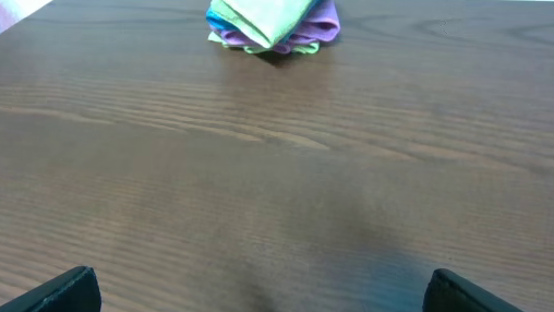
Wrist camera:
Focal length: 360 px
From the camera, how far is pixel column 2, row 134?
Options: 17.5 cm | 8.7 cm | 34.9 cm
34.9 cm
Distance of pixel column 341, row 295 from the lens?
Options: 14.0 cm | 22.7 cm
22.7 cm
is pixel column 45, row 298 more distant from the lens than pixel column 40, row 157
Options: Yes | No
No
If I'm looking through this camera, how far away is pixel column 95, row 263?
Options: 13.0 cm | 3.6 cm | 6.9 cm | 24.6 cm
24.6 cm
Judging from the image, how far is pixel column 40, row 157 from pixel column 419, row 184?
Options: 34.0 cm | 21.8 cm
34.0 cm
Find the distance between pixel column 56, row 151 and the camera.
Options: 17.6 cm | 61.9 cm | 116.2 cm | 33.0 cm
33.0 cm
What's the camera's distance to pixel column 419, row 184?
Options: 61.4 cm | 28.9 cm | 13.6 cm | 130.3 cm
28.9 cm
